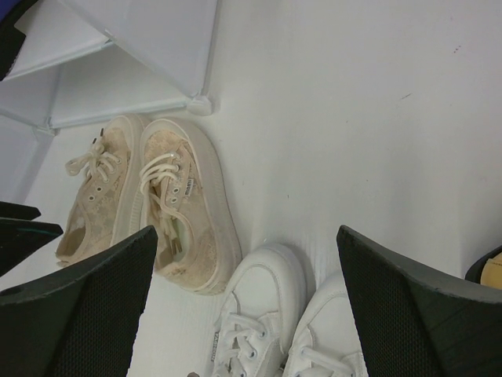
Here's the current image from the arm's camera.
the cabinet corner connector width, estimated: 3.5 centimeters
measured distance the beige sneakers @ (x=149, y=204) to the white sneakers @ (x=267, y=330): 18.4 centimeters
